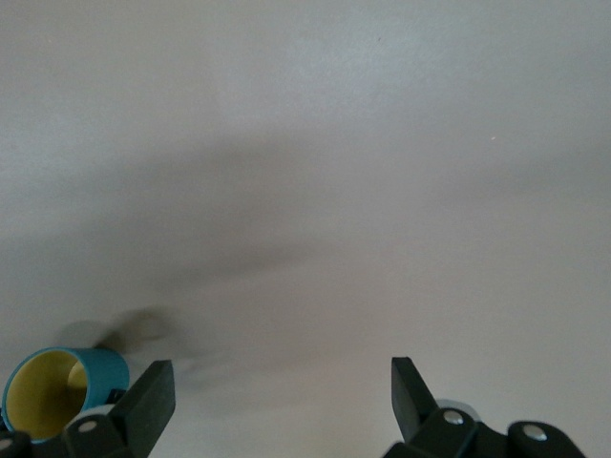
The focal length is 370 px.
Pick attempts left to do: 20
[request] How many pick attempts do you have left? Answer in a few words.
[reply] 20 pick attempts
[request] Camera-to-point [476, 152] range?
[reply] 385 millimetres
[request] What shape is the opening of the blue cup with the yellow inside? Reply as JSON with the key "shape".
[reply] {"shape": "round"}
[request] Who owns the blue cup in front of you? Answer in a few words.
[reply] Can't tell from the photo
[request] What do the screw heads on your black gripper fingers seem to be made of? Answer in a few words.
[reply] Silvery metal
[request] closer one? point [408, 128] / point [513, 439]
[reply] Point [513, 439]
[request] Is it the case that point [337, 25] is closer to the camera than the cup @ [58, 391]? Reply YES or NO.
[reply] YES
